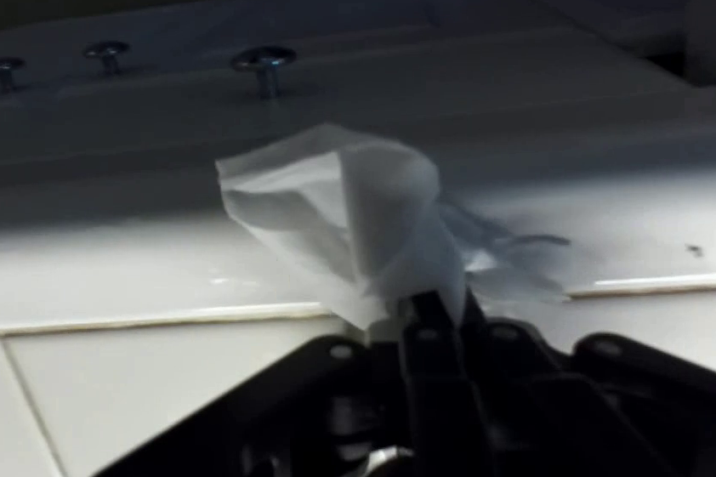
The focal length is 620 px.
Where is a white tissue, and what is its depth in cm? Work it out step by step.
Position in the image: (330, 191)
Edge pixels: (337, 315), (431, 161)
Span in the image = sqrt((431 - 337)^2 + (315 - 161)^2) = 180 px
True span ≈ 4.5 cm
Distance = focal length * true span / span in the image = 620 * 4.5 / 180 = 15.5 cm
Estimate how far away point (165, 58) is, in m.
0.443
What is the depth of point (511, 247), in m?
0.162
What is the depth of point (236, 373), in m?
0.194
